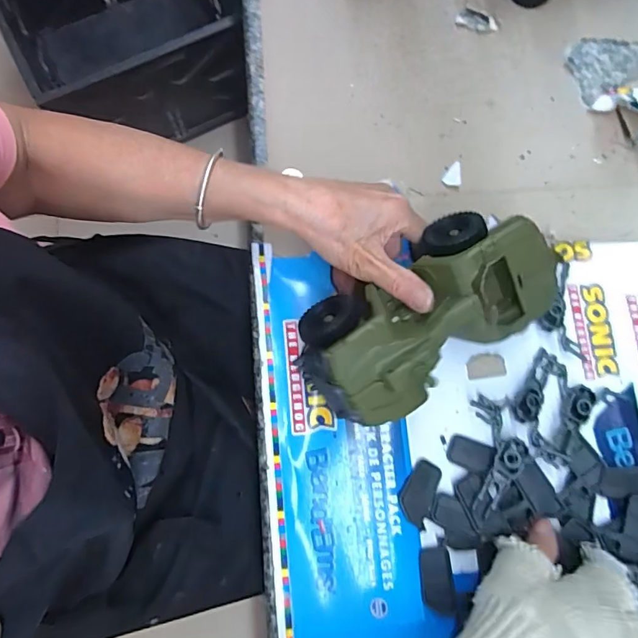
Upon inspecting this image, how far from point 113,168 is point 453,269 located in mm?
239

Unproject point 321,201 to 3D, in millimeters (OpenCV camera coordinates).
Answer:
(2, -83, 329)

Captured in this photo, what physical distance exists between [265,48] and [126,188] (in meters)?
0.218

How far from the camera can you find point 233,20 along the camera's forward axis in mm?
802

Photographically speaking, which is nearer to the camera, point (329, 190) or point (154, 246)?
point (329, 190)

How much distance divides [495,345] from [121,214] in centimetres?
31.2

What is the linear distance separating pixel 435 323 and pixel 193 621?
40.9cm

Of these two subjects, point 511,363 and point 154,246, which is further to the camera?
point 154,246

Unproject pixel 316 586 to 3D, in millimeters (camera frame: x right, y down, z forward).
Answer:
(-3, 195, 378)

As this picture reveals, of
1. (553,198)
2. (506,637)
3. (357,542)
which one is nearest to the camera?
(506,637)

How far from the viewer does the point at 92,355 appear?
11.72 inches

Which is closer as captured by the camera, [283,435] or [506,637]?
[506,637]

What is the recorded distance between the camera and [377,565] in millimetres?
385

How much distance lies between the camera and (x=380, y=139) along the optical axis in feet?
1.386

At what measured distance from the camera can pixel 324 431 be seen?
1.289 ft

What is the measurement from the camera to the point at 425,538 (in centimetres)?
38.9

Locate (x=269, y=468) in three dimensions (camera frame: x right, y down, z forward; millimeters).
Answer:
(-40, 114, 386)

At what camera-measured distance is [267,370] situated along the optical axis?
0.393 m

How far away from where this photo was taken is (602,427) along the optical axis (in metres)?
0.414

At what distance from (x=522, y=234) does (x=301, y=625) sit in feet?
1.060

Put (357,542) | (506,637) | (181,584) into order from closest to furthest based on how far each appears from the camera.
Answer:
(506,637) → (357,542) → (181,584)

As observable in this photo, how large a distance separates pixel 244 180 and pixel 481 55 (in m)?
0.284

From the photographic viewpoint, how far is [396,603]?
0.382m
